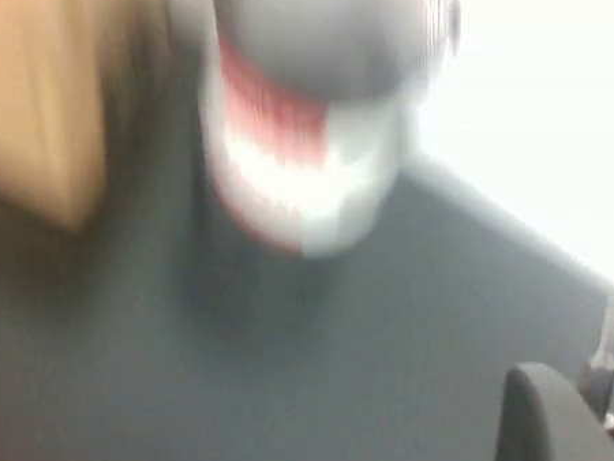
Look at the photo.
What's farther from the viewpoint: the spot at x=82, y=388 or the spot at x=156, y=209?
the spot at x=156, y=209
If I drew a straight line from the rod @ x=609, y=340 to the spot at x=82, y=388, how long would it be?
236 millimeters
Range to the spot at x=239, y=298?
339 millimeters
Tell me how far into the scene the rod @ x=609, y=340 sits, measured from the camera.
382 millimeters
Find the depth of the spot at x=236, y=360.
324 millimeters
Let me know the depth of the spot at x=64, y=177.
333 millimeters
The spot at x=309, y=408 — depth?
322 millimeters
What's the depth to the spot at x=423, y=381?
343 millimeters
